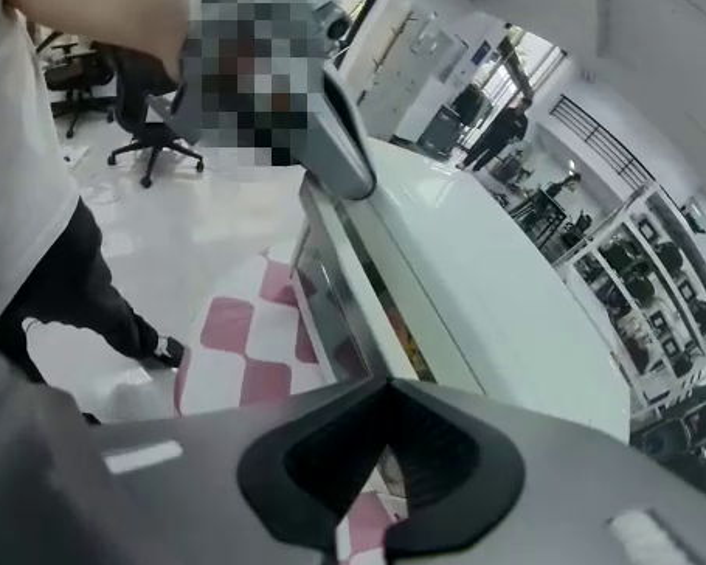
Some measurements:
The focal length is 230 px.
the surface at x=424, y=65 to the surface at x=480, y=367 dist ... 3.5m
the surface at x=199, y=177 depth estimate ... 1.4m
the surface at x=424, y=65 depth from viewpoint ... 2.1m
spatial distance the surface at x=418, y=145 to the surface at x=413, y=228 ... 4.0m
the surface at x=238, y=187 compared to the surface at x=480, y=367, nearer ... the surface at x=480, y=367
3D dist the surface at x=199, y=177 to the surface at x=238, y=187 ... 0.3m
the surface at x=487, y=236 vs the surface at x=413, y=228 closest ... the surface at x=413, y=228
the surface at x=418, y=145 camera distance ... 3.3m
